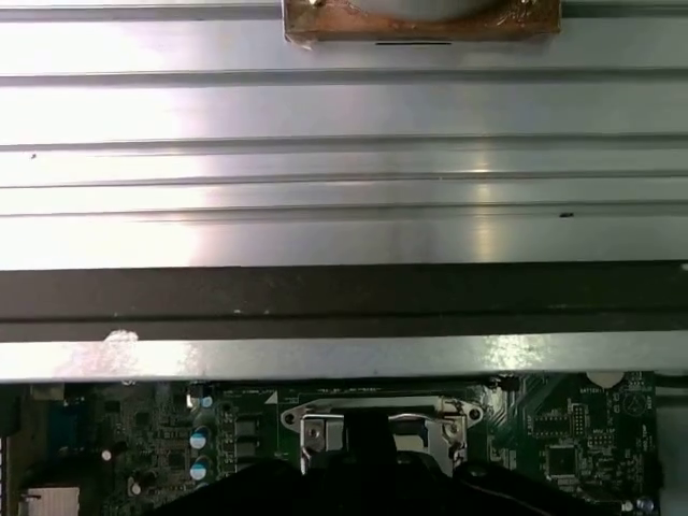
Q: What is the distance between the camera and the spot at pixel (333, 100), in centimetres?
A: 24.6 centimetres
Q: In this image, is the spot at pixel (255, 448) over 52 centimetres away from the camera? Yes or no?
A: no
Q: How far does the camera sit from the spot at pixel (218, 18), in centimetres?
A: 24.4 centimetres
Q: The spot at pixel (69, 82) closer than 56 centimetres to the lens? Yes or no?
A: yes
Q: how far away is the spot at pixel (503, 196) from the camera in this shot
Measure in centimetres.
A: 25.3 centimetres
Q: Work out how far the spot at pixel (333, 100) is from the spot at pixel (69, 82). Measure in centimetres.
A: 15.2 centimetres
